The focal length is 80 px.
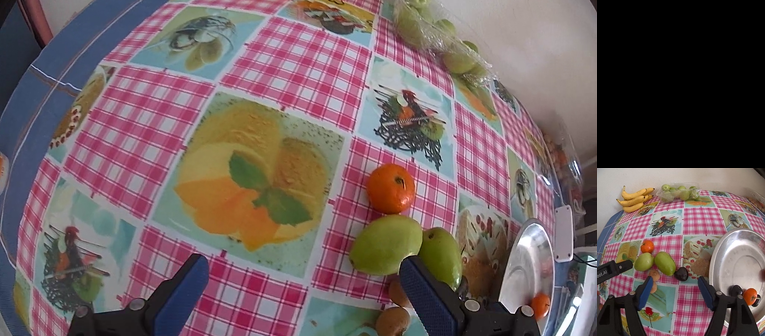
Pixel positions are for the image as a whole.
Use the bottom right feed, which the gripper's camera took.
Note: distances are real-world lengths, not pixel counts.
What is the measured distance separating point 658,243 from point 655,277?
0.320 ft

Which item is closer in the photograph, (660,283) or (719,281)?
(719,281)

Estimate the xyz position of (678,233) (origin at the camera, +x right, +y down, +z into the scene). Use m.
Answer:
(-0.005, -0.051, 0.212)

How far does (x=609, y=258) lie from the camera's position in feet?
0.76

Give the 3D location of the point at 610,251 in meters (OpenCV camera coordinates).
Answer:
(-0.307, -0.007, 0.247)

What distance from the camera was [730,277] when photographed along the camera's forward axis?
14.1 cm

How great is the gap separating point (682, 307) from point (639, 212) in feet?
1.38

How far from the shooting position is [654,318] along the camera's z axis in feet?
0.41

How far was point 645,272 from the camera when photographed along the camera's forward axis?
179 mm

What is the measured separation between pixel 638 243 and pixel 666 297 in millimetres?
182

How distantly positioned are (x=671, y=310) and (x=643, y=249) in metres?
0.16

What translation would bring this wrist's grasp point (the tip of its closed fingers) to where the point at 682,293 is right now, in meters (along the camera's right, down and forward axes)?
(0.014, 0.039, 0.019)

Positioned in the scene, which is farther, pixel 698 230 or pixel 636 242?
pixel 636 242

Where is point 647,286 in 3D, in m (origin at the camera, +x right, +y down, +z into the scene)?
(-0.041, 0.043, 0.085)

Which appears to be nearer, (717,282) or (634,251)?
(717,282)

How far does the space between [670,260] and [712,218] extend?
181 millimetres

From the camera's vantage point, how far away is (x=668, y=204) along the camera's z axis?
11.56 inches

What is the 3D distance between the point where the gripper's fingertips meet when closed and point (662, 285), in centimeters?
5.3

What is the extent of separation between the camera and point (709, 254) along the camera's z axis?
0.569 feet

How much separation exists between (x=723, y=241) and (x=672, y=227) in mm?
147

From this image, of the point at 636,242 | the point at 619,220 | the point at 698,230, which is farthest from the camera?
the point at 619,220

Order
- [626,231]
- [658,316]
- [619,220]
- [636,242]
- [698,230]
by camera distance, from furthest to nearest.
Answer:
[619,220], [626,231], [636,242], [698,230], [658,316]

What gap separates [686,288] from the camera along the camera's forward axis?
0.489 feet

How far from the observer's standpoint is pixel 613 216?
0.45 meters

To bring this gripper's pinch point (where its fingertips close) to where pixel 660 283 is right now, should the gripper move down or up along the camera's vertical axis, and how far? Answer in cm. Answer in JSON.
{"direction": "down", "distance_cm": 2.6}

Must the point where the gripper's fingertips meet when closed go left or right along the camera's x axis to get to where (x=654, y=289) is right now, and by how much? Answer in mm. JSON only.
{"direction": "left", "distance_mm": 45}

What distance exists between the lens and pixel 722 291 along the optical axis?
5.16 inches
